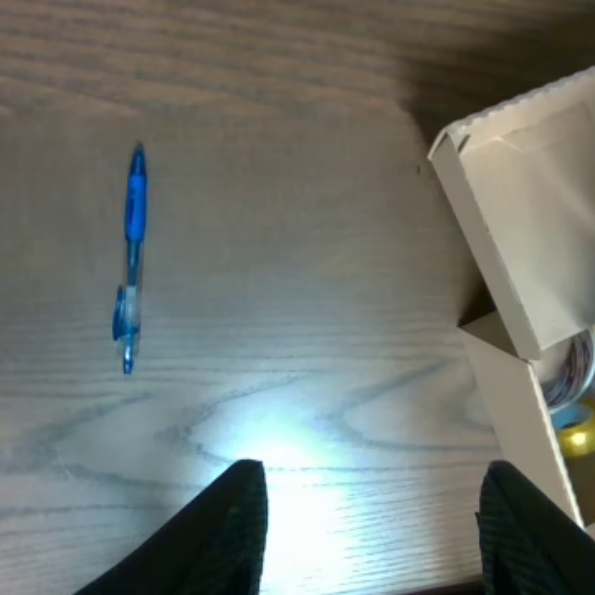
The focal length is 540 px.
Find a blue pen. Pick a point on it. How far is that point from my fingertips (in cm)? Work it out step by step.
Where the fingertips would meet: pixel (363, 488), depth ~ 9.5 cm
Blue pen: pixel (128, 295), depth ~ 34.6 cm
Ahead = object depth - fingertip depth = 34.6 - 9.5 = 25.1 cm
Right of the fingertips ~ -15.5 cm
Down from the fingertips ~ -3.6 cm
Total distance = sqrt(ahead**2 + right**2 + down**2) = sqrt(25.1**2 + (-15.5)**2 + (-3.6)**2) = 29.7 cm
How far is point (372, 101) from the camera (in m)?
0.37
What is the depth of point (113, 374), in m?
0.35
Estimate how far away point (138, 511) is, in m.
0.37
